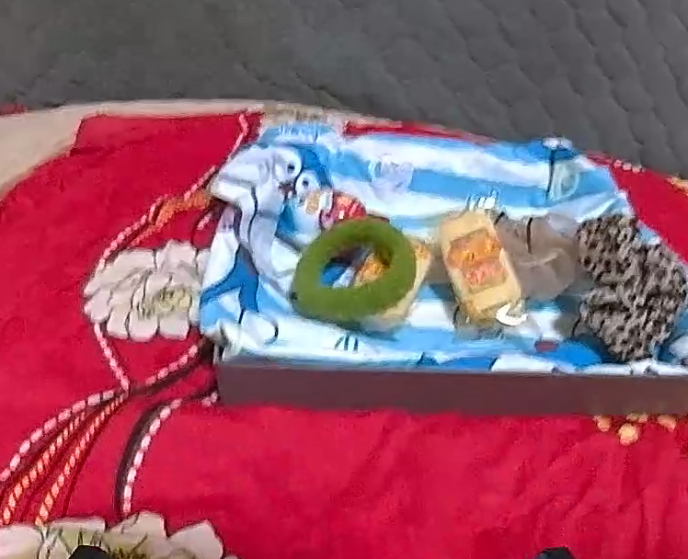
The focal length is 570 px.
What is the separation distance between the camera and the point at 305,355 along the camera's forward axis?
0.281 m

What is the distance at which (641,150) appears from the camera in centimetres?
69.8

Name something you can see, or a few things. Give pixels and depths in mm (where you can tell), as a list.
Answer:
- leopard-print scrunchie (632, 288): 321 mm
- small yellow packet (480, 269): 352 mm
- fuzzy green ring (353, 283)
- red flowered blanket (384, 504): 253 mm
- shallow tray (457, 391): 295 mm

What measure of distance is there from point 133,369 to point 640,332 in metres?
0.302

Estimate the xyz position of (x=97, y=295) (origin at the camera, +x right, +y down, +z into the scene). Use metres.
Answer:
(-0.154, 0.005, 0.335)

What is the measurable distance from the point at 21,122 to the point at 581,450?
676mm

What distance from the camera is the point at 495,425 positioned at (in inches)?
11.83

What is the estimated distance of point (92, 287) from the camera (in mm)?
337

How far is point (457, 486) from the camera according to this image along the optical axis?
0.265m

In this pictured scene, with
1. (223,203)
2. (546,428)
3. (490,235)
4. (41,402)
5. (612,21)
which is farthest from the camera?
(612,21)

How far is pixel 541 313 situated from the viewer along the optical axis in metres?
0.379

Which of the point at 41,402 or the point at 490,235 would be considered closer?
the point at 41,402

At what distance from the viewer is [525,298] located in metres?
0.363

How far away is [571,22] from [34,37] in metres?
0.667

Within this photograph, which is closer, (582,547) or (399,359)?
(582,547)

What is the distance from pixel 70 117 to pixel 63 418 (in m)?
0.471

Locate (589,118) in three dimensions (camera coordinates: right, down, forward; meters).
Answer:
(0.318, -0.225, 0.684)

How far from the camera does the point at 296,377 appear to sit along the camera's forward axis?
28.4 cm
